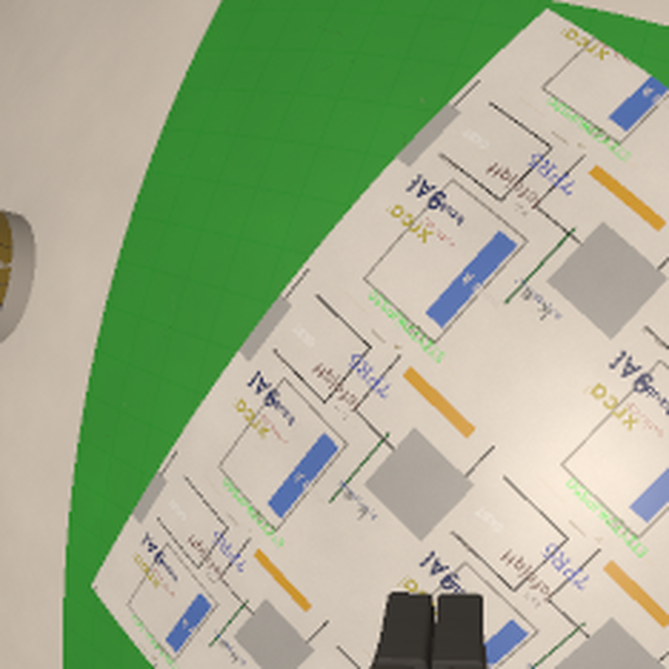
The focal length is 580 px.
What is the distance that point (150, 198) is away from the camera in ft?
0.774

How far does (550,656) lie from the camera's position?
150 millimetres

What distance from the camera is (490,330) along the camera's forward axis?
169mm

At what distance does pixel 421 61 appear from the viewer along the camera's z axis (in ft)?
0.622

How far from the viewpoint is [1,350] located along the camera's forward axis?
0.280 metres

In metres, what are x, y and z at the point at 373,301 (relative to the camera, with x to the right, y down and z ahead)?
(0.012, -0.010, 0.186)

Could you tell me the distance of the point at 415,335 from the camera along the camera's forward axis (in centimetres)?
17.9

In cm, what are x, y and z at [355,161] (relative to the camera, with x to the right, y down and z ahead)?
(0.5, -6.0, 19.5)

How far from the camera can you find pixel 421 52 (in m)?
0.190

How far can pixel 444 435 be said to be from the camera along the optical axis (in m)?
0.172

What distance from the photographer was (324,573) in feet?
0.608

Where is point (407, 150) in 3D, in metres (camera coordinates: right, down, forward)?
(0.022, -0.062, 0.187)
